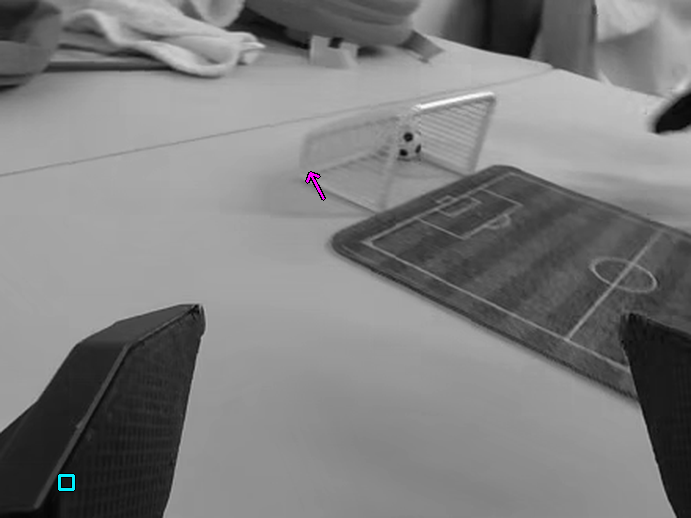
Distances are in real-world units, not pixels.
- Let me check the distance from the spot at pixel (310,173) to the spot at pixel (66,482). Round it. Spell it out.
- Twelve inches
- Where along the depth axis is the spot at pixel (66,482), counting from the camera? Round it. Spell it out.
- Two inches
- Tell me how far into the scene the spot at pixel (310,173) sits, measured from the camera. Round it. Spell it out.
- Fourteen inches
